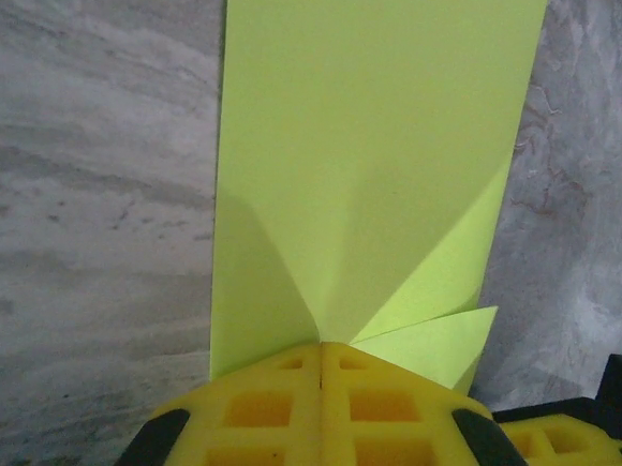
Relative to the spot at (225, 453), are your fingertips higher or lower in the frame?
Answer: Higher.
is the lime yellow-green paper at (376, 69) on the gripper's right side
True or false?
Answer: True.
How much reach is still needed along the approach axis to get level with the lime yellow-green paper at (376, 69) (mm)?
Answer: Roughly 17 mm.
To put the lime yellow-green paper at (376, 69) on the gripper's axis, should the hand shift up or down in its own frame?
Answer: Up.
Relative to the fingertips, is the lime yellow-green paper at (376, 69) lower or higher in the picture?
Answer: Higher.
